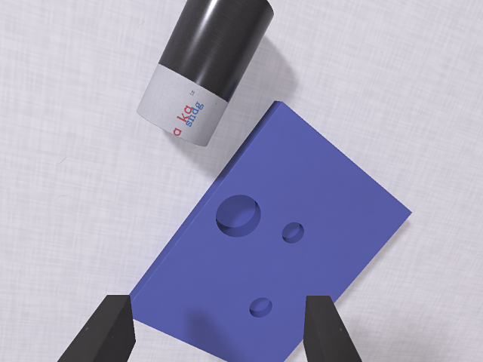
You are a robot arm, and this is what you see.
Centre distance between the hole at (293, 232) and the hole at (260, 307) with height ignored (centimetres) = 4.8
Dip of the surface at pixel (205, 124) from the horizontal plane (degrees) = 41
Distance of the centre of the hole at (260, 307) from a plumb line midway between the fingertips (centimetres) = 4.3
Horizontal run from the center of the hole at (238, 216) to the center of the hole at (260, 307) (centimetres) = 5.8
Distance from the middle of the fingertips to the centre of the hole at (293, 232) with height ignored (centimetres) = 4.7
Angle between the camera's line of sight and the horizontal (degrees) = 70
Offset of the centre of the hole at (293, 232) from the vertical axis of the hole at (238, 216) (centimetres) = 3.2
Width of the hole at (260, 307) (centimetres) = 1.3
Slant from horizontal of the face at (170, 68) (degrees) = 40
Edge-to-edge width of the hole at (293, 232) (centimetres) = 1.2
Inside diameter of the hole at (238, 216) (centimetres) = 2.3
